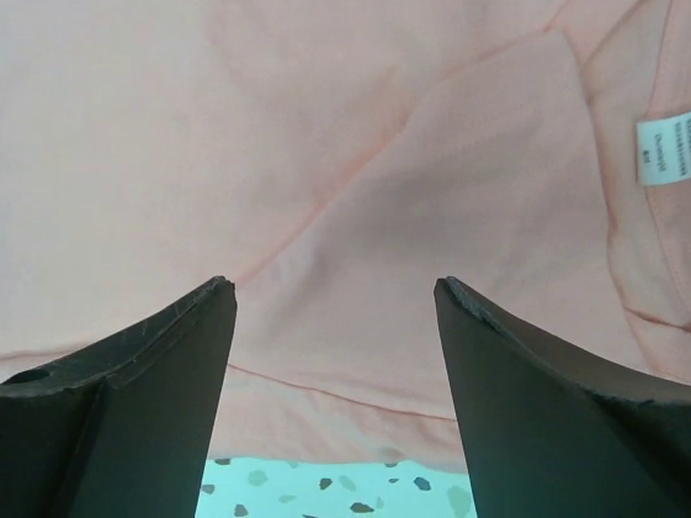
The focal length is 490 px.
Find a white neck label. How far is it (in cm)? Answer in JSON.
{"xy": [679, 147], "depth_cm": 18.6}
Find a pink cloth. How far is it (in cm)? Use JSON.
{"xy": [334, 117], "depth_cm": 21.3}
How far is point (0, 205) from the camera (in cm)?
27.1
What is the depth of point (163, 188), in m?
0.243
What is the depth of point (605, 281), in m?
0.207
